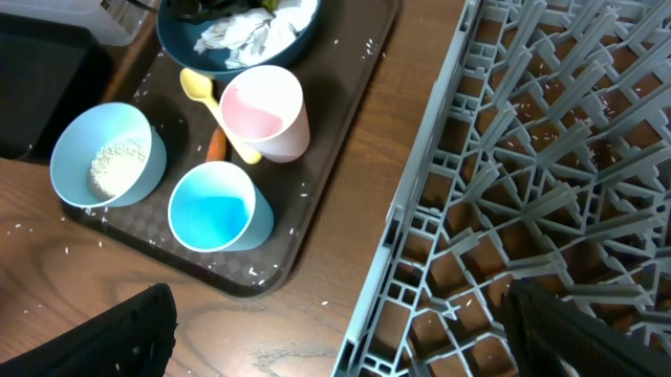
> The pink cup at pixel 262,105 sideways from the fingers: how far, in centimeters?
left by 7.2 centimeters
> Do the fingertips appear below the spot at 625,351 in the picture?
no
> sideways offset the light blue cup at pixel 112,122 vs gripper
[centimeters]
left by 25.6 centimeters
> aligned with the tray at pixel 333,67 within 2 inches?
yes
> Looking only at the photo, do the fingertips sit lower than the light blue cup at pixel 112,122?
yes
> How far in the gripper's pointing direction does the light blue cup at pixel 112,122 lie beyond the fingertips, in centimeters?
approximately 31.2 centimeters
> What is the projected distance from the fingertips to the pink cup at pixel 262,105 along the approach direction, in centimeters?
approximately 27.4 centimeters
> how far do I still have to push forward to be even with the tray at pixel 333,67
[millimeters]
approximately 350 millimeters
